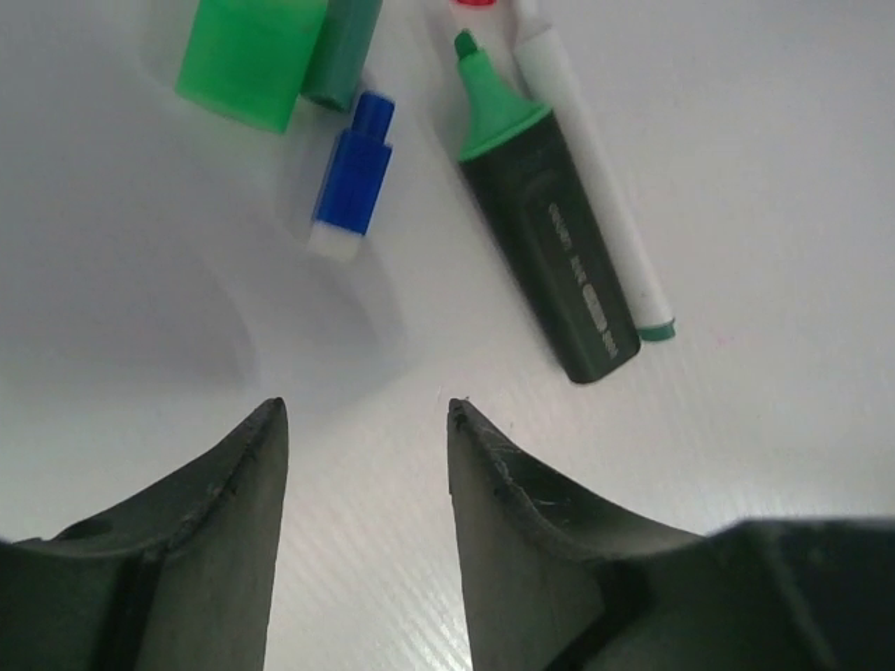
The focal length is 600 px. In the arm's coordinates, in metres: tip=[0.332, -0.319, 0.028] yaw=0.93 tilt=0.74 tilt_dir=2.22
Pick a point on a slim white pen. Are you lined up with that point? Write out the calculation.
Slim white pen: at (541, 55)
Spot straight below the gripper: (353, 392)
Error right in the picture ≈ 0.046 m
Error up in the picture ≈ 0.087 m
Picture right, in the arm's axes = (cos(yaw), sin(yaw)) = (cos(0.93), sin(0.93)) = (0.598, 0.802)
Picture up, in the arm's axes = (-sin(yaw), cos(yaw)) = (-0.802, 0.598)
Move = error right * picture right + error up * picture up = 0.046 * (0.598, 0.802) + 0.087 * (-0.802, 0.598) = (-0.042, 0.089) m
Goal = tip + move = (0.332, -0.319) + (-0.042, 0.089) = (0.290, -0.230) m
Distance to move = sqrt((-0.042)^2 + 0.089^2) = 0.098 m
Lined up (within 0.02 m)? 0.098 >= 0.02, so no
